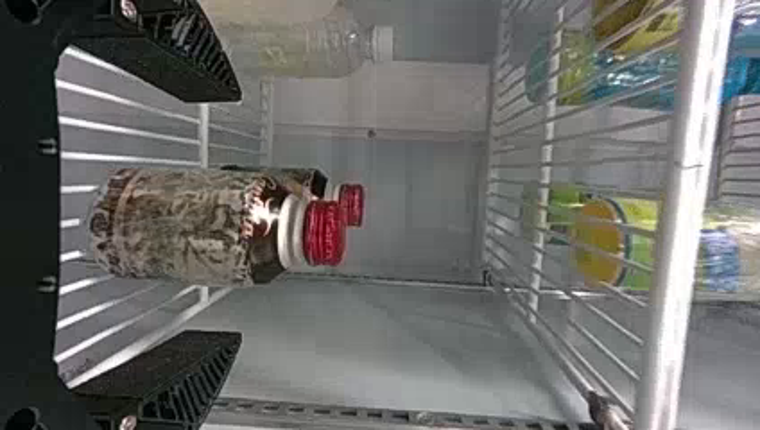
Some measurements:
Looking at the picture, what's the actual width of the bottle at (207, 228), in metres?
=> Around 0.062 metres across.
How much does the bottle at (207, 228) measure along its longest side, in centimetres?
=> It's about 13.1 centimetres long.
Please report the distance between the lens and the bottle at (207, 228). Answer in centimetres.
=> 19.8 centimetres, roughly.
